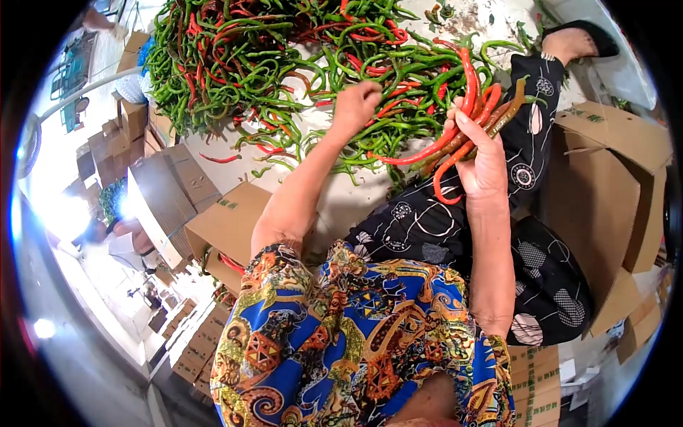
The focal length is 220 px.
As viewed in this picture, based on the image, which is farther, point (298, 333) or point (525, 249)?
point (525, 249)

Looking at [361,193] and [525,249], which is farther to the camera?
[361,193]

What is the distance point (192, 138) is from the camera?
30.43 inches

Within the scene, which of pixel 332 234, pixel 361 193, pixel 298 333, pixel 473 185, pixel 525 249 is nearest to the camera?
pixel 298 333

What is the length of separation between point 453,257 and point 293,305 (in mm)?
286

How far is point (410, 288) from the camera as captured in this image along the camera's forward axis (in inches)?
9.53

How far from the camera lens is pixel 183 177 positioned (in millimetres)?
768

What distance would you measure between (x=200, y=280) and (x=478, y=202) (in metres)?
2.20

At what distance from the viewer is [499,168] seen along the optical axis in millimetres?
209

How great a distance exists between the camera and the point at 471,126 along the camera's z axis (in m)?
0.21

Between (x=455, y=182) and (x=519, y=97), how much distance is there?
0.17 meters

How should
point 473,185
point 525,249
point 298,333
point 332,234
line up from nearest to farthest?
point 298,333
point 473,185
point 525,249
point 332,234

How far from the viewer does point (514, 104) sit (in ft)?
0.65

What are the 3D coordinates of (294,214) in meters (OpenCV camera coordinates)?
(-0.082, -0.002, 0.330)

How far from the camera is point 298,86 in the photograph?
0.53 m

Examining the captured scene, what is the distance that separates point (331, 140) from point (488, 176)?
236 millimetres

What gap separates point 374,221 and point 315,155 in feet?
0.50

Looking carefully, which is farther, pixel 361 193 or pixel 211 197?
pixel 211 197

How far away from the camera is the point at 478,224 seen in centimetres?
25.6

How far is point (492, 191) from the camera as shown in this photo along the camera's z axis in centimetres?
22.3

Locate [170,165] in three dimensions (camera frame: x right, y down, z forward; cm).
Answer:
(-81.9, -23.1, 73.9)

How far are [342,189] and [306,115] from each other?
0.836 feet

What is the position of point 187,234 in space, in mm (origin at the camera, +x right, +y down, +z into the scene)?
(-523, 60, 570)
